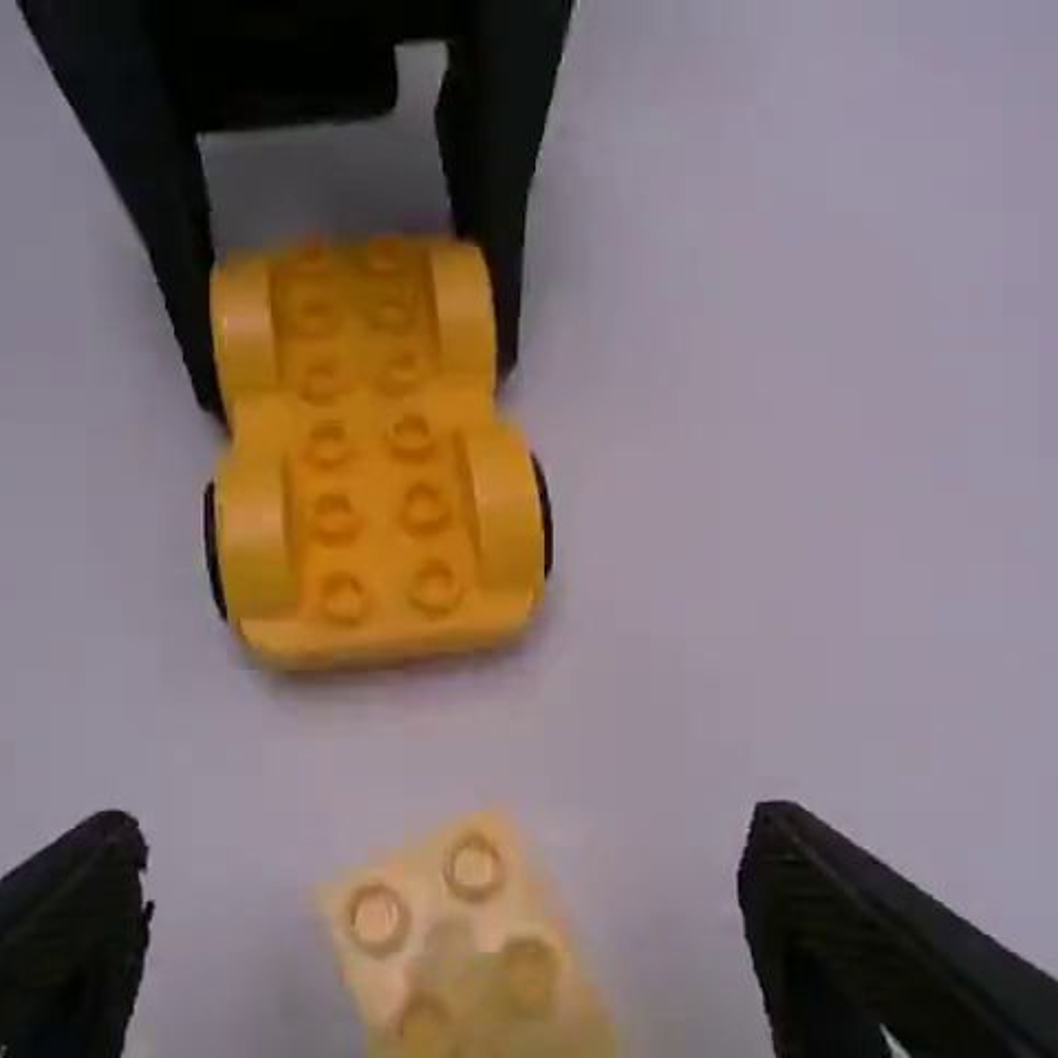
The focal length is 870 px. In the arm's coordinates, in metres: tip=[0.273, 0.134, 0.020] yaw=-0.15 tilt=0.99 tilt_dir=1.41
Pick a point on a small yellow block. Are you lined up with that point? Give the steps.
Small yellow block: at (455, 953)
Where the gripper would land if it went straight down: (446, 912)
Error right in the picture ≈ 0.002 m
Error up in the picture ≈ -0.005 m
Picture right, in the arm's axes = (cos(yaw), sin(yaw)) = (cos(-0.15), sin(-0.15)) = (0.989, -0.149)
Picture up, in the arm's axes = (-sin(yaw), cos(yaw)) = (0.149, 0.989)
Move = error right * picture right + error up * picture up = 0.002 * (0.989, -0.149) + (-0.005) * (0.149, 0.989) = (0.001, -0.005) m
Goal = tip + move = (0.273, 0.134) + (0.001, -0.005) = (0.274, 0.129) m
Length of the move = sqrt(0.001^2 + (-0.005)^2) = 0.005 m
Lined up (within 0.02 m)? 0.005 < 0.02, so yes
